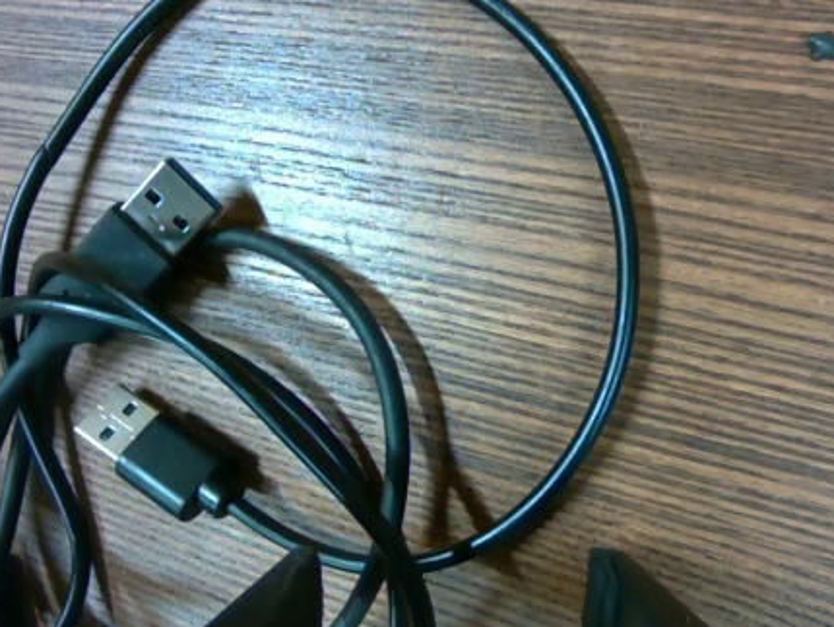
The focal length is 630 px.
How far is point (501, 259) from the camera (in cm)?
10.5
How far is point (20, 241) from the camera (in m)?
0.129
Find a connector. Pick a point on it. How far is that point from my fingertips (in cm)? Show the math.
Where the fingertips would meet: pixel (461, 579), depth ≈ 9.5 cm
Connector: pixel (169, 464), depth ≈ 11.3 cm
Forward = object depth − fingertip depth = 11.3 − 9.5 = 1.8 cm
Right of the fingertips ≈ -5.3 cm
Down from the fingertips ≈ -1.4 cm
Straight-line distance = √(forward² + right² + down²) = √(1.8² + (-5.3)² + (-1.4)²) = 5.8 cm
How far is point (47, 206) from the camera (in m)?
0.132
